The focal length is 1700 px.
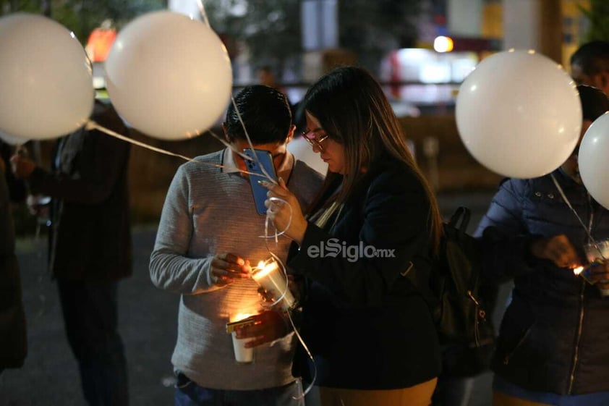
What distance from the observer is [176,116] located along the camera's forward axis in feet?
15.4

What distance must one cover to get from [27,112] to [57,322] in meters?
8.50

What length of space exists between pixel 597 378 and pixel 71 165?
3.43m

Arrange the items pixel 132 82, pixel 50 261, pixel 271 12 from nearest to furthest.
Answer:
pixel 132 82 → pixel 50 261 → pixel 271 12

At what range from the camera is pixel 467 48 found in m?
49.0

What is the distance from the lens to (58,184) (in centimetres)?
802

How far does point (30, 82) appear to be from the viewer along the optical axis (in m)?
4.71

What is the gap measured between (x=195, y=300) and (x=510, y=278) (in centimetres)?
111

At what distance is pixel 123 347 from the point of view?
28.1 feet

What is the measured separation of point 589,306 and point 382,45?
139 ft

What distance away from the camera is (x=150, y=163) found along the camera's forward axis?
2212cm

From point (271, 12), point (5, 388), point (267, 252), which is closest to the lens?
point (267, 252)

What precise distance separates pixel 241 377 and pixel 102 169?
9.21 feet

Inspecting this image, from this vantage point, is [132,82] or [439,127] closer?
[132,82]

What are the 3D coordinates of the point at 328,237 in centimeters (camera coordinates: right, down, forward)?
(7, 10, 491)

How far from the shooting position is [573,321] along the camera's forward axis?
5.72 metres

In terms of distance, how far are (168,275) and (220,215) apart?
26 cm

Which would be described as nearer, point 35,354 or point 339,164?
point 339,164

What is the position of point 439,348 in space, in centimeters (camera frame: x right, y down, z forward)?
(43, 46, 540)

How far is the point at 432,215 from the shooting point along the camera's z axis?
5.31 m

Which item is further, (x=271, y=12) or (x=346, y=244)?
(x=271, y=12)

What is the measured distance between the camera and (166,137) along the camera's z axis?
489 centimetres

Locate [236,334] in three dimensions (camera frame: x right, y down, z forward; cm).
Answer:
(-21, 41, 529)
